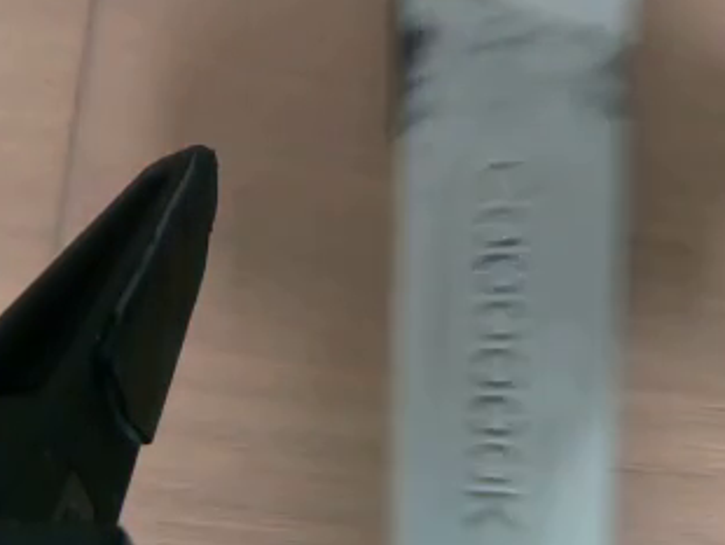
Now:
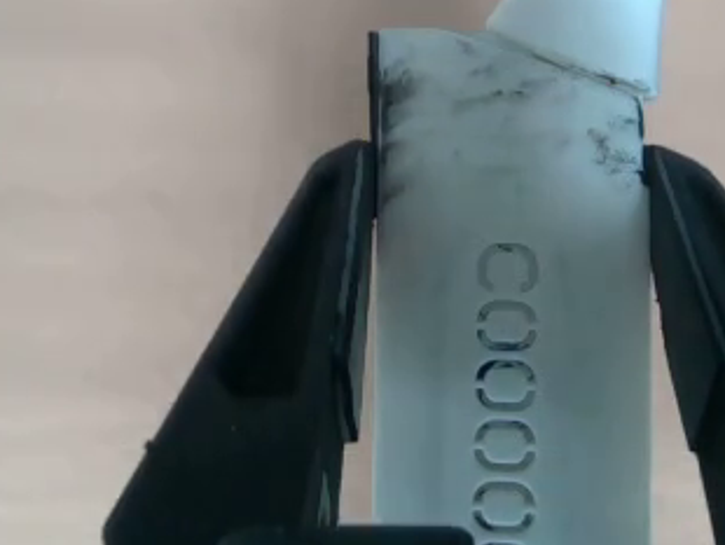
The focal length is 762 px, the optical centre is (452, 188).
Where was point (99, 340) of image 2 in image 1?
out of view
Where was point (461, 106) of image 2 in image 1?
moved
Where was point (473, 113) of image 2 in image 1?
moved
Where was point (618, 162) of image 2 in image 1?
moved
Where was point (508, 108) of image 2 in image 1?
moved
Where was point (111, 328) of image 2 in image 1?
out of view
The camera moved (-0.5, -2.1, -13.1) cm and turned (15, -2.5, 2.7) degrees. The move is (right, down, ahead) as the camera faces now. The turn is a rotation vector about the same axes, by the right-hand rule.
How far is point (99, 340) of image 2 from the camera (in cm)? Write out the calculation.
Same point in image 1: out of view, so can't triangulate
Depth by eye ≈ 30.9 cm
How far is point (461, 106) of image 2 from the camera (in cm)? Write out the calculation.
Same point in image 1: it moved, so can't triangulate
Depth by eye ≈ 15.0 cm
